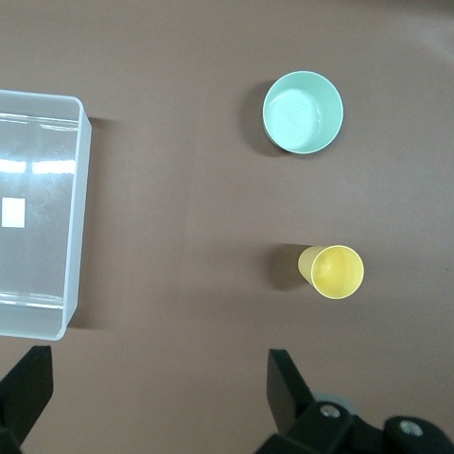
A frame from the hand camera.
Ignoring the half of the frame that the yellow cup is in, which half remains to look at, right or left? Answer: Left
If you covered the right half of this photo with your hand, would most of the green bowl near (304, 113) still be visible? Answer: No
